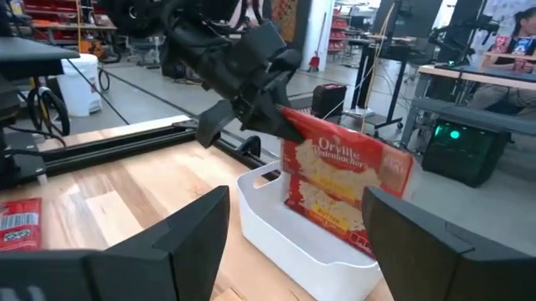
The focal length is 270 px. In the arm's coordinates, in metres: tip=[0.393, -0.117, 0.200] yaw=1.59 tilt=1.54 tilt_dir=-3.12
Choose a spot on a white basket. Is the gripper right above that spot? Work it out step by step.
White basket: at (333, 271)
Going straight down, the gripper lands: below the picture
Error right in the picture ≈ 0.052 m
Error up in the picture ≈ 0.103 m
Picture right, in the arm's axes = (cos(yaw), sin(yaw)) = (cos(1.59), sin(1.59)) = (-0.019, 1.000)
Picture up, in the arm's axes = (-sin(yaw), cos(yaw)) = (-1.000, -0.019)
Move = error right × picture right + error up × picture up = 0.052 × (-0.019, 1.000) + 0.103 × (-1.000, -0.019) = (-0.104, 0.050) m
Goal = tip + move = (0.393, -0.117) + (-0.104, 0.050) = (0.289, -0.067) m
Length of the move = √((-0.104)² + 0.050²) = 0.115 m
Lined up (within 0.02 m)? 0.115 ≥ 0.02, so no
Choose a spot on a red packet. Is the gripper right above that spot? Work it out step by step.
Red packet: at (21, 210)
Going straight down, the gripper lands: below the picture
Error right in the picture ≈ -0.345 m
Error up in the picture ≈ 0.208 m
Picture right, in the arm's axes = (cos(yaw), sin(yaw)) = (cos(1.59), sin(1.59)) = (-0.019, 1.000)
Picture up, in the arm's axes = (-sin(yaw), cos(yaw)) = (-1.000, -0.019)
Move = error right × picture right + error up × picture up = -0.345 × (-0.019, 1.000) + 0.208 × (-1.000, -0.019) = (-0.201, -0.349) m
Goal = tip + move = (0.393, -0.117) + (-0.201, -0.349) = (0.192, -0.466) m
Length of the move = √((-0.201)² + (-0.349)²) = 0.403 m
Lined up (within 0.02 m)? 0.403 ≥ 0.02, so no
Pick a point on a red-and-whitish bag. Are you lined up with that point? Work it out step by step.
Red-and-whitish bag: at (341, 162)
Going straight down, the gripper lands: below the picture
Error right in the picture ≈ 0.070 m
Error up in the picture ≈ 0.190 m
Picture right, in the arm's axes = (cos(yaw), sin(yaw)) = (cos(1.59), sin(1.59)) = (-0.019, 1.000)
Picture up, in the arm's axes = (-sin(yaw), cos(yaw)) = (-1.000, -0.019)
Move = error right × picture right + error up × picture up = 0.070 × (-0.019, 1.000) + 0.190 × (-1.000, -0.019) = (-0.191, 0.066) m
Goal = tip + move = (0.393, -0.117) + (-0.191, 0.066) = (0.202, -0.051) m
Length of the move = √((-0.191)² + 0.066²) = 0.202 m
Lined up (within 0.02 m)? 0.202 ≥ 0.02, so no
